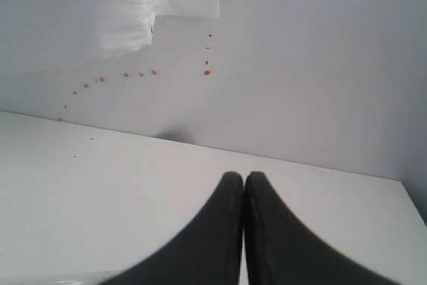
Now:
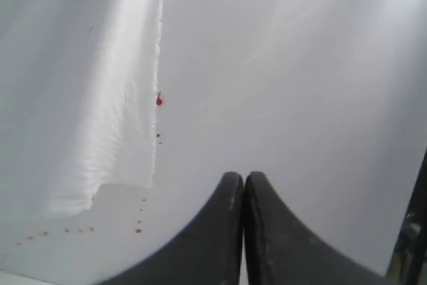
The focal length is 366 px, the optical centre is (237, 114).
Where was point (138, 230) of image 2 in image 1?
[208, 73]
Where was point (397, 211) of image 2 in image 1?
out of view
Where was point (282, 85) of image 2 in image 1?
out of view
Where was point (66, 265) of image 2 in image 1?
[133, 112]
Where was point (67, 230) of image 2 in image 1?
[127, 75]
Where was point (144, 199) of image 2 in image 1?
[210, 34]
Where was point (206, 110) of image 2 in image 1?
out of view
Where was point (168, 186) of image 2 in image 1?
[239, 14]
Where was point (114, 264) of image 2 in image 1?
[184, 110]
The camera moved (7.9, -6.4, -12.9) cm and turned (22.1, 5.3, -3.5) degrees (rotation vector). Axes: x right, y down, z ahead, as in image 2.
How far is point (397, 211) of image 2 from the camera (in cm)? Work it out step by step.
Same point in image 1: out of view, so can't triangulate
Estimated depth ≈ 64.2 cm
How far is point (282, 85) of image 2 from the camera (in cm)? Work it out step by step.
Same point in image 1: out of view, so can't triangulate
Estimated depth ≈ 60.4 cm
